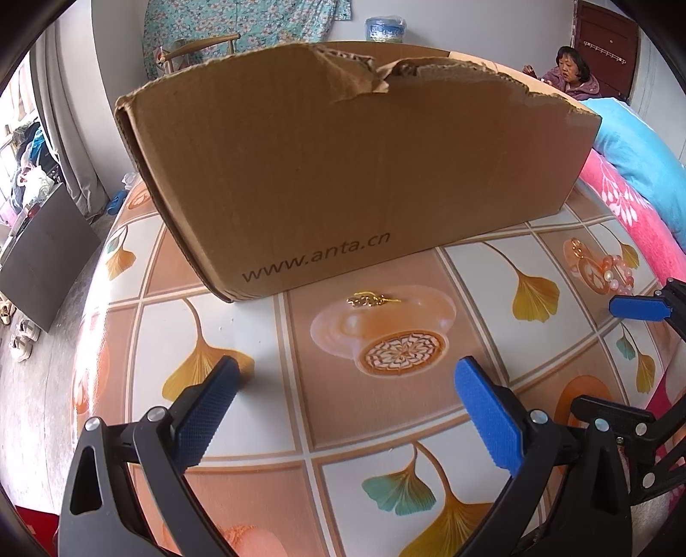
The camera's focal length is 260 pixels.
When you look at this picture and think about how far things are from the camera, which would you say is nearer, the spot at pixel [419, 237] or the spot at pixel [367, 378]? The spot at pixel [367, 378]
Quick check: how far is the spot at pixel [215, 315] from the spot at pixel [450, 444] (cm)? Around 13.3 cm
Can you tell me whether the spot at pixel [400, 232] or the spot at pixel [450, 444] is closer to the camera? The spot at pixel [450, 444]
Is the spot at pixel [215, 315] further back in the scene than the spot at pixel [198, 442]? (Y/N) Y
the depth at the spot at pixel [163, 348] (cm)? Around 11.9 cm
